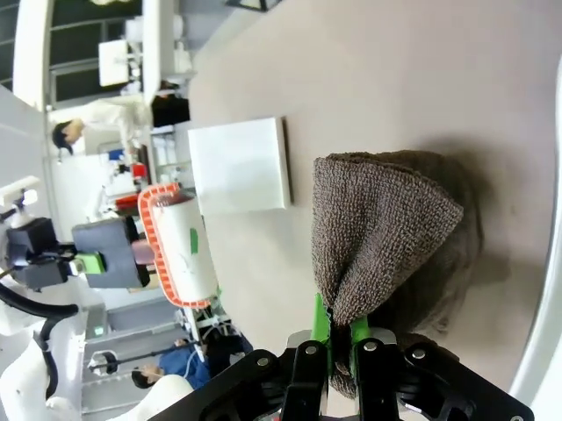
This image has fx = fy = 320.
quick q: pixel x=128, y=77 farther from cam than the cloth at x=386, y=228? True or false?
True.
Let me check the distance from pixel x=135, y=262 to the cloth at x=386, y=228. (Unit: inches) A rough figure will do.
11 in.
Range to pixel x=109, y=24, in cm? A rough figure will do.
431 cm.
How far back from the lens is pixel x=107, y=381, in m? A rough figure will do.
3.46 m.
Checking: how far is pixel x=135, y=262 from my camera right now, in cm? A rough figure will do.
31 cm.
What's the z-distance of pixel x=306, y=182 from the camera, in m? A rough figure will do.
0.33 m.
